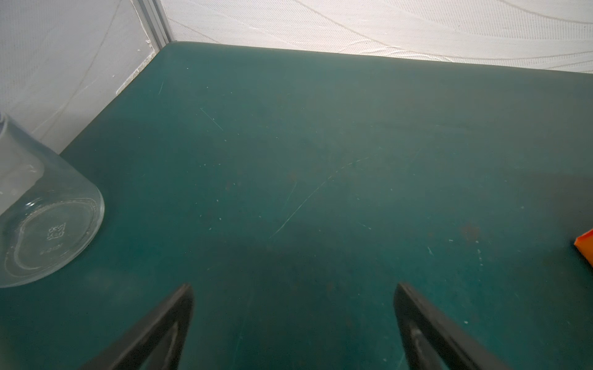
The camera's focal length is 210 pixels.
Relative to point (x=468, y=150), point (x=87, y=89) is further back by 5.1 cm.
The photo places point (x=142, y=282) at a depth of 15.4 cm.
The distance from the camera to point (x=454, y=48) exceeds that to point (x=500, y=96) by 5.2 cm.
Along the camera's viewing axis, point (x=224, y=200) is 19.3 cm out.
